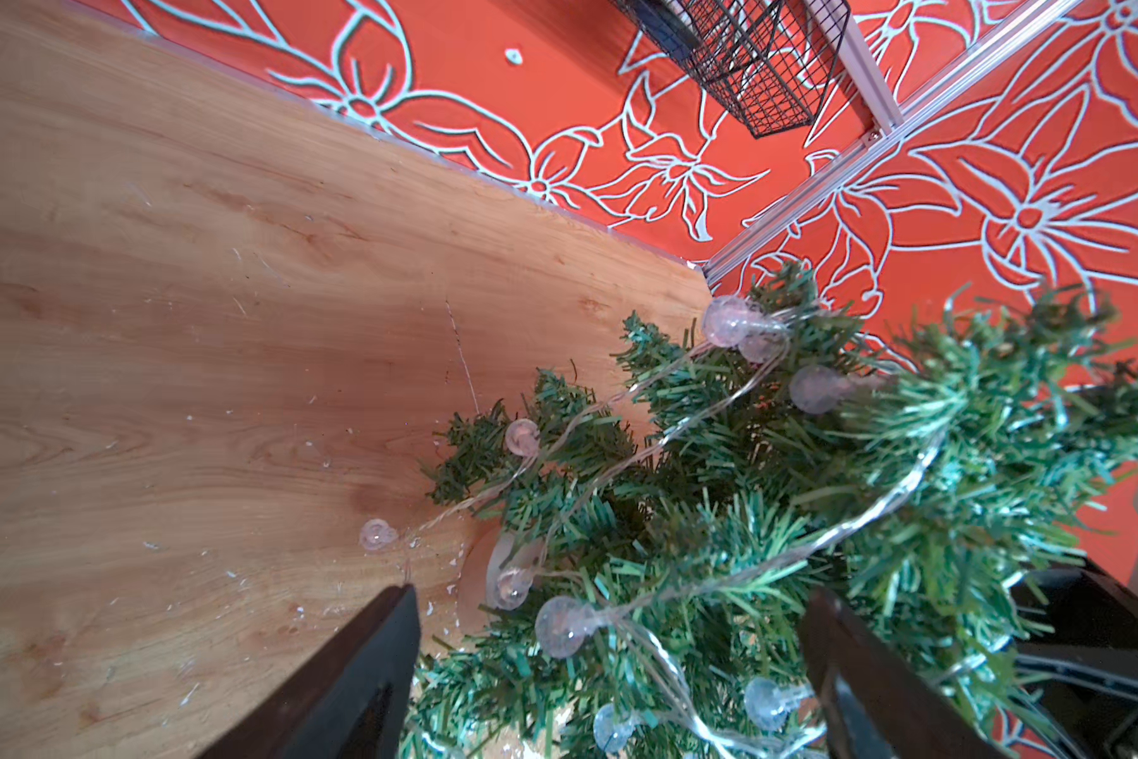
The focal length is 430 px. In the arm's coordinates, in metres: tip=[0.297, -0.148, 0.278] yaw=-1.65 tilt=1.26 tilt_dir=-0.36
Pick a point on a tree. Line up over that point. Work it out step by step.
Tree: pixel (765, 472)
Spot straight below the gripper: (326, 690)
Gap right in the image: about 0.077 m
Gap up in the image: about 0.055 m
Image right, in the arm's axes = (cos(yaw), sin(yaw)) = (cos(-1.65), sin(-1.65)) = (-0.079, -0.997)
Image up, in the arm's axes = (-sin(yaw), cos(yaw)) = (0.997, -0.079)
Move = gap right * image right + gap up * image up = 0.077 * (-0.079, -0.997) + 0.055 * (0.997, -0.079) = (0.049, -0.081) m
New position = tip + move = (0.297, -0.148) + (0.049, -0.081) = (0.346, -0.229) m
Distance to move = sqrt(0.049^2 + (-0.081)^2) = 0.095 m
Lined up to begin with (within 0.02 m)? 0.095 >= 0.02, so no
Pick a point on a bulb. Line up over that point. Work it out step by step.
Bulb: pixel (377, 533)
Spot straight below the gripper: (326, 690)
Gap right in the image: about -0.002 m
Gap up in the image: about 0.083 m
Image right, in the arm's axes = (cos(yaw), sin(yaw)) = (cos(-1.65), sin(-1.65)) = (-0.079, -0.997)
Image up, in the arm's axes = (-sin(yaw), cos(yaw)) = (0.997, -0.079)
Move = gap right * image right + gap up * image up = -0.002 * (-0.079, -0.997) + 0.083 * (0.997, -0.079) = (0.083, -0.005) m
New position = tip + move = (0.297, -0.148) + (0.083, -0.005) = (0.380, -0.153) m
Distance to move = sqrt(0.083^2 + (-0.005)^2) = 0.083 m
Lined up to begin with (within 0.02 m)? 0.083 >= 0.02, so no
